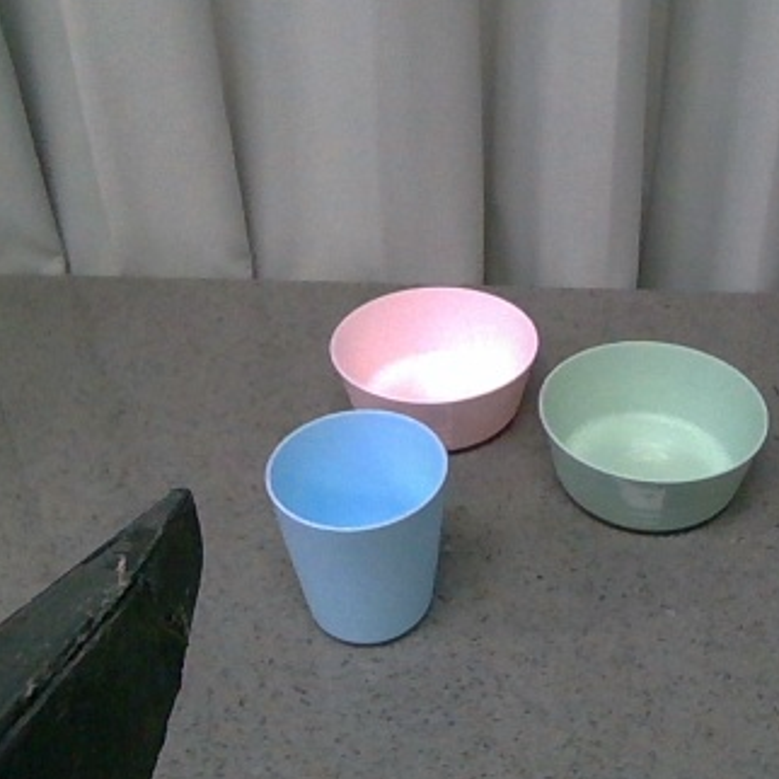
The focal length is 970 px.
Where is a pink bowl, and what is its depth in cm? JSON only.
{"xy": [429, 354], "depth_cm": 61.0}
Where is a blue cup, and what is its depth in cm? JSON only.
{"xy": [354, 480], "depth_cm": 45.1}
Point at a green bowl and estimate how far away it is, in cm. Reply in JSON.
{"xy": [654, 426], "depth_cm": 55.2}
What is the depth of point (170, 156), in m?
0.66
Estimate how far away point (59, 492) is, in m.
0.52
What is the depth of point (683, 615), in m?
0.44
